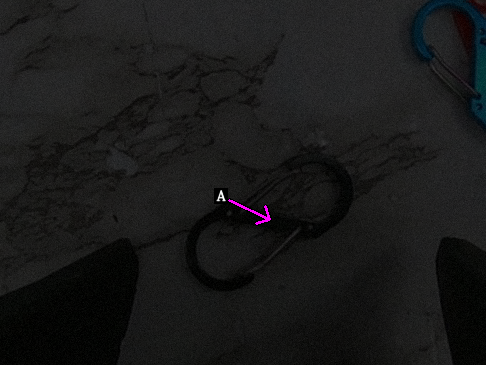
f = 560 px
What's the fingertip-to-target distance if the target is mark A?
14 mm
